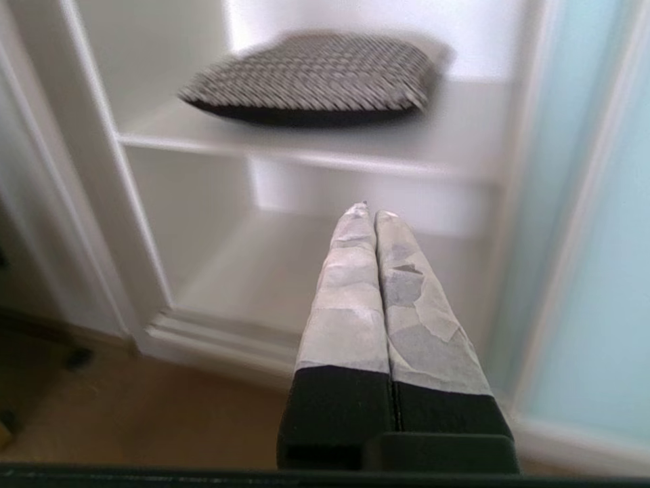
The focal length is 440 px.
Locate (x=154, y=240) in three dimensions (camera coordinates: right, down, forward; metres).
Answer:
(-0.394, -0.007, 1.008)

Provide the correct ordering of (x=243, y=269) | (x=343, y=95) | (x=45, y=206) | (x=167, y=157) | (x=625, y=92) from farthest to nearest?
(x=243, y=269)
(x=167, y=157)
(x=45, y=206)
(x=343, y=95)
(x=625, y=92)

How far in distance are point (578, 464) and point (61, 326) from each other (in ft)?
3.96

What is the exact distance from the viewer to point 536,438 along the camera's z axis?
2.628 feet

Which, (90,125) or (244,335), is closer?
(90,125)

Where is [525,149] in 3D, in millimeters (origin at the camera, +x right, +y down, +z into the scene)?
(243, -114, 523)

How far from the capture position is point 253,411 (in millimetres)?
938

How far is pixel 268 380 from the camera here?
970mm

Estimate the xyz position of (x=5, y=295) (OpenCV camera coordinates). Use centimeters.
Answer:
(-82.7, 13.3, 113.0)

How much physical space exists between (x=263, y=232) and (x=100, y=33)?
691 mm

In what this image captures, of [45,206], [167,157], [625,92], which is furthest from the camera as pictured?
[167,157]

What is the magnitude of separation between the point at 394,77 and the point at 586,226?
0.35 metres

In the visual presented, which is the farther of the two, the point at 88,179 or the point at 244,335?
the point at 244,335

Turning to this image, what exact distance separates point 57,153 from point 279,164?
646 millimetres

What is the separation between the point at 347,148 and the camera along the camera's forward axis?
2.413 ft

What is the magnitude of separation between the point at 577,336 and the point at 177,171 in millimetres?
882

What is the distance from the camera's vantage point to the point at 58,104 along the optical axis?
0.74m

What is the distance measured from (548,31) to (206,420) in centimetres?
90.9

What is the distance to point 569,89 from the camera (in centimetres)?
47.1

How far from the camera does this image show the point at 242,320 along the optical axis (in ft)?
3.48

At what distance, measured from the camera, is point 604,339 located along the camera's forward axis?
643 mm

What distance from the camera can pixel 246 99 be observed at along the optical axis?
741 millimetres
